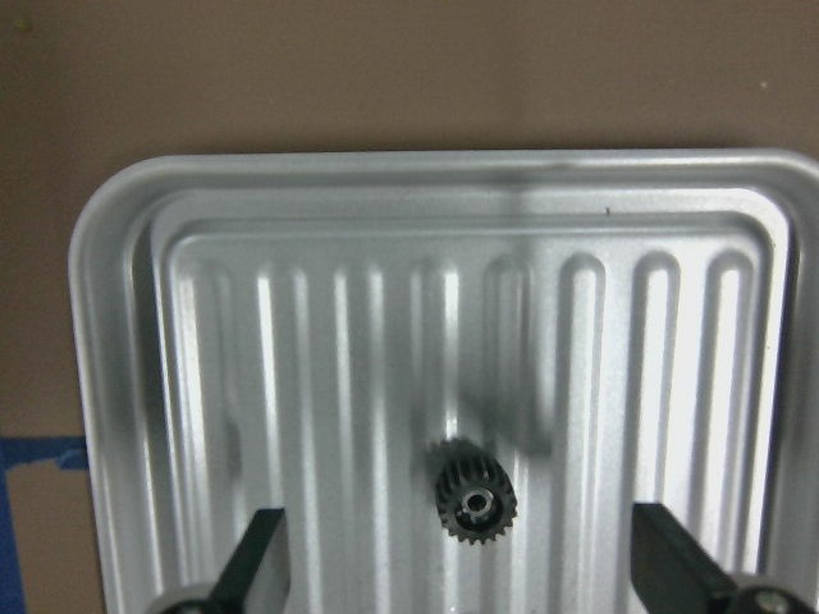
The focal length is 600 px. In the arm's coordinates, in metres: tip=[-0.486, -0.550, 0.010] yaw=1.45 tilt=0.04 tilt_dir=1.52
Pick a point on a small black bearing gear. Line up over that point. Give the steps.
Small black bearing gear: pixel (476, 499)
Going straight down, the gripper lands at: (455, 521)
Offset right in the image ≈ 0.005 m
Offset up in the image ≈ 0.005 m
Image right, in the arm's axes = (cos(yaw), sin(yaw)) = (cos(1.45), sin(1.45)) = (0.121, 0.993)
Image up, in the arm's axes = (-sin(yaw), cos(yaw)) = (-0.993, 0.121)
Move = offset right × image right + offset up × image up = 0.005 × (0.121, 0.993) + 0.005 × (-0.993, 0.121) = (-0.004, 0.006) m
Target = tip + move = (-0.486, -0.550) + (-0.004, 0.006) = (-0.490, -0.544) m
Length of the move = √((-0.004)² + 0.006²) = 0.007 m
Lined up before moving (within 0.02 m)? 0.007 < 0.02, so yes
